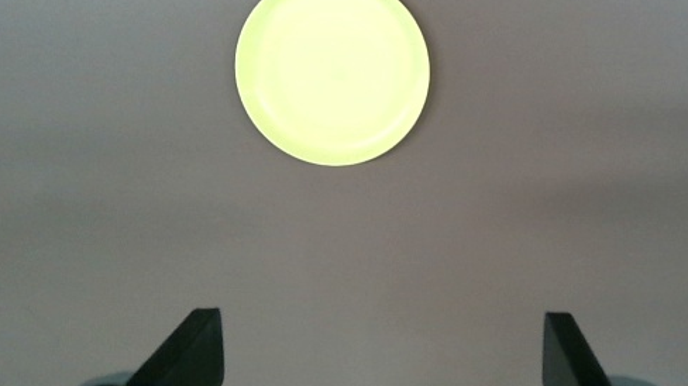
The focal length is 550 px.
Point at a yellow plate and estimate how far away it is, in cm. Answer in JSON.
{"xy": [332, 51], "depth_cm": 52.4}
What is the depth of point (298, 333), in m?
0.595
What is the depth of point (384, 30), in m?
0.518
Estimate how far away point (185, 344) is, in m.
0.128
